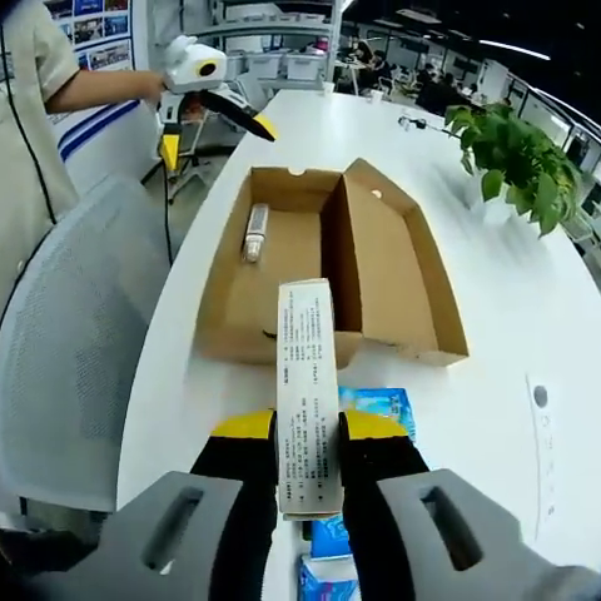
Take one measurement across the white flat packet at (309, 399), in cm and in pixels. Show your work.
Actual size ≈ 2.7 cm
Endpoints: (276, 401), (339, 398)
Size in pixels = √((339 - 276)² + (401 - 398)²) = 63 px
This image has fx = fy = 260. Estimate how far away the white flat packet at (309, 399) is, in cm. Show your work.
Depth = focal length · actual size / size in pixels = 260 · 2.7 / 63 = 11.1 cm
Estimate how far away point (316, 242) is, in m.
0.418
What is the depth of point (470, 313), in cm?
36.5
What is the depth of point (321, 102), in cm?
103.1
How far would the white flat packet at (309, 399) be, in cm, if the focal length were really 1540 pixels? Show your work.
Depth = focal length · actual size / size in pixels = 1540 · 2.7 / 63 = 66.0 cm
